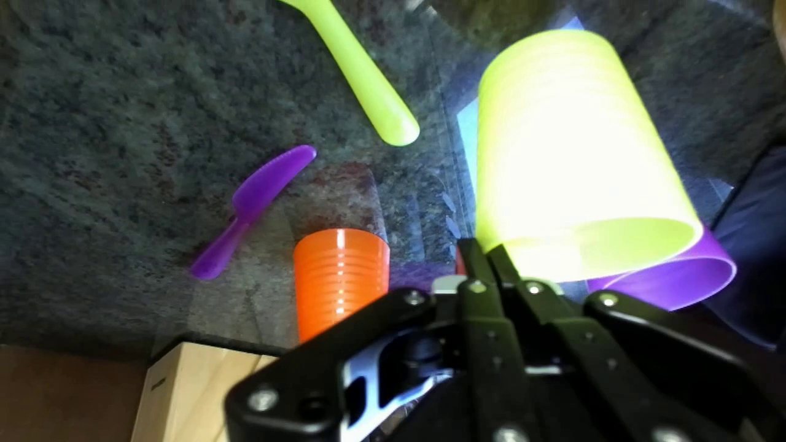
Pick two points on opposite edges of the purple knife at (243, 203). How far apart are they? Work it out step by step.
True span ≈ 2.3 cm
Opposite edges: (233, 195), (259, 215)
Span in pixels = sqrt((259 - 233)^2 + (215 - 195)^2) = 33 px
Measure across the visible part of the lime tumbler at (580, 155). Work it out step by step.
True span ≈ 6.5 cm
Opposite edges: (477, 205), (651, 122)
Span in pixels = sqrt((651 - 477)^2 + (205 - 122)^2) = 193 px
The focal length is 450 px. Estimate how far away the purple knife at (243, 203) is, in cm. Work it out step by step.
Distance from the camera = focal length * true span / span in pixels = 450 * 2.3 / 33 = 31.4 cm
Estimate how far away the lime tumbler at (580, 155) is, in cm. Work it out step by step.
Distance from the camera = focal length * true span / span in pixels = 450 * 6.5 / 193 = 15.2 cm
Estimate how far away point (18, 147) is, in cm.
24.6
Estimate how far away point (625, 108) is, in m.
0.153
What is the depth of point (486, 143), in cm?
17.3
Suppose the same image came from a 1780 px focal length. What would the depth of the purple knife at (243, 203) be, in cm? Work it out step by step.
Distance from the camera = focal length * true span / span in pixels = 1780 * 2.3 / 33 = 124.1 cm
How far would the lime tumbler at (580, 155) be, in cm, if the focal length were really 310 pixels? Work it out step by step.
Distance from the camera = focal length * true span / span in pixels = 310 * 6.5 / 193 = 10.4 cm
